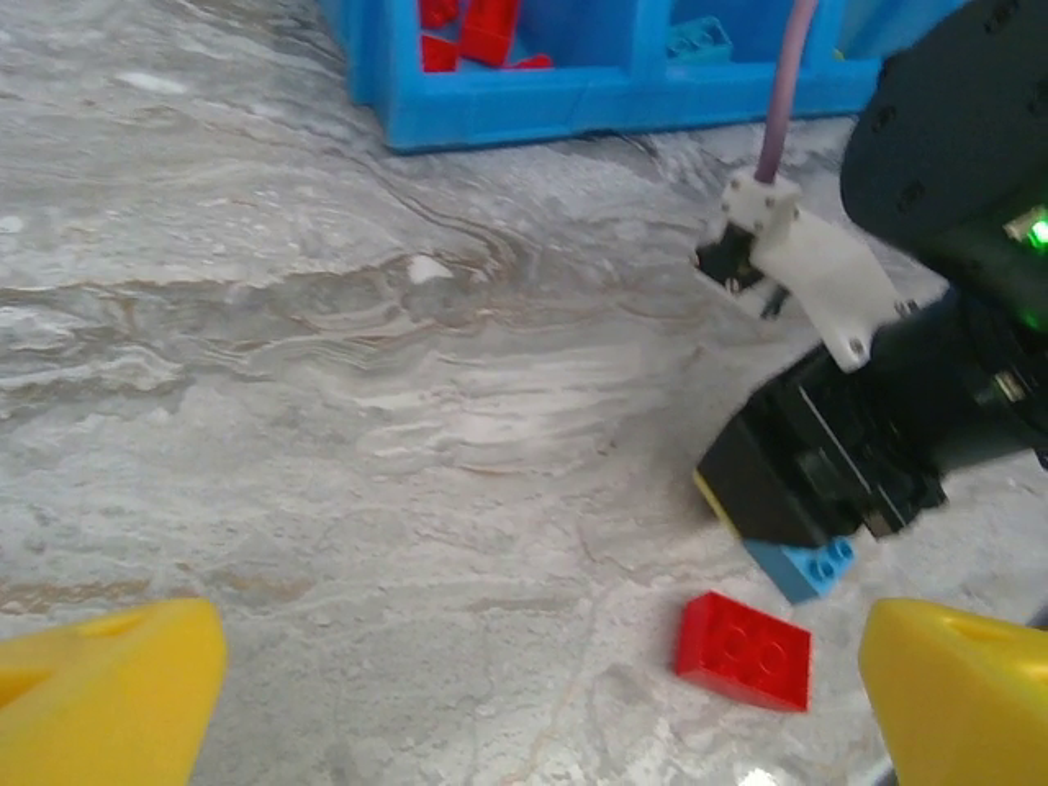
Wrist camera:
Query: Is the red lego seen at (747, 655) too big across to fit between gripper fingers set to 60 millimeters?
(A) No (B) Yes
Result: A
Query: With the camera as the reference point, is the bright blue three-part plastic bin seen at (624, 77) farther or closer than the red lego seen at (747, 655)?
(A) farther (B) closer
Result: A
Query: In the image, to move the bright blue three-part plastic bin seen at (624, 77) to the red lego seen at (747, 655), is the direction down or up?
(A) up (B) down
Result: B
